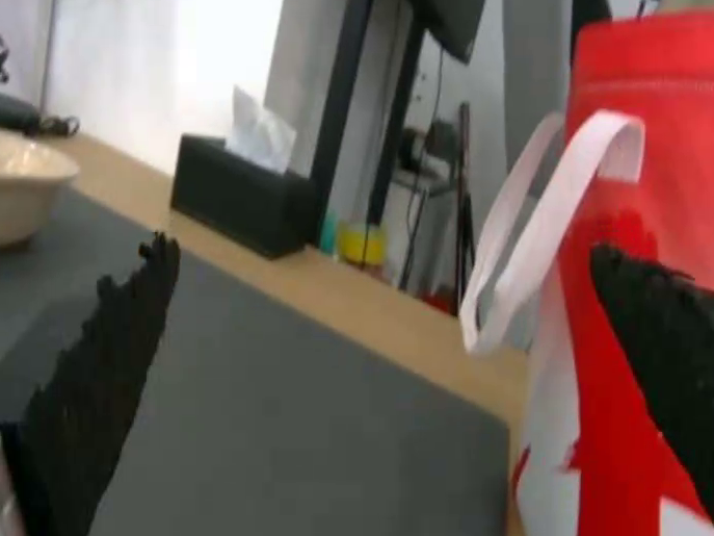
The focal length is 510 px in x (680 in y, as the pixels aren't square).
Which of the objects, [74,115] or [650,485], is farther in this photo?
[74,115]

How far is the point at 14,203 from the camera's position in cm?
50.7

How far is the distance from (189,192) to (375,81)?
0.668m

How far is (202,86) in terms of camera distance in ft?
3.199

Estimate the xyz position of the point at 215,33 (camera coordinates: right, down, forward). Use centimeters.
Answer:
(-27.1, -33.8, 95.1)

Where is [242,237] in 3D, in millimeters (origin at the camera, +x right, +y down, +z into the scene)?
(-189, -38, 827)

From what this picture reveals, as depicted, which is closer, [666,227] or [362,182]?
[666,227]

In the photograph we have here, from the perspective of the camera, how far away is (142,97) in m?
1.024

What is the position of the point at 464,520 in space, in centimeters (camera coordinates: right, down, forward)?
(9.2, 16.2, 43.4)

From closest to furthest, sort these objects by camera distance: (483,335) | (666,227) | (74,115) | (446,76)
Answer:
1. (666,227)
2. (483,335)
3. (74,115)
4. (446,76)

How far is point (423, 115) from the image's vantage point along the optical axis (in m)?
2.987

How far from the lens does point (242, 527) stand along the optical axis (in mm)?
357

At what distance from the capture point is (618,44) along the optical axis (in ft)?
0.779

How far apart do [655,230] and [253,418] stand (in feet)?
1.118

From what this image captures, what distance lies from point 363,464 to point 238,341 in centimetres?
17.7

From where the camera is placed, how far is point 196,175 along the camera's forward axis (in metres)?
0.812

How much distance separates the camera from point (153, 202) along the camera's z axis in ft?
2.793

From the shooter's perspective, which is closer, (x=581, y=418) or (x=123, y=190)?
(x=581, y=418)

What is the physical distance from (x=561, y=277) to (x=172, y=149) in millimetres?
900

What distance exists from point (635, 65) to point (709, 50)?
0.103 feet

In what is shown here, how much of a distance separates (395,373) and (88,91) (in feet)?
2.851

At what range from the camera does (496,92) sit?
2.791m

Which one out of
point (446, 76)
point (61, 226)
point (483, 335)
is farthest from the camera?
point (446, 76)
